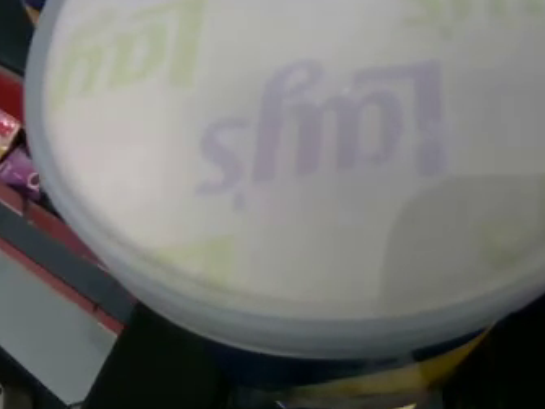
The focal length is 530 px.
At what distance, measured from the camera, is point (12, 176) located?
0.892 m

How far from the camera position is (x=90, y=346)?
3.973ft

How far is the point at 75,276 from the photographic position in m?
1.223

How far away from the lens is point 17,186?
88.1 cm

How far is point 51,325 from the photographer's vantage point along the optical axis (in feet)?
4.100

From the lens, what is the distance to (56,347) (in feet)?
4.021

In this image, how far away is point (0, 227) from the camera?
4.292ft

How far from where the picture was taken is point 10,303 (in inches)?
50.87
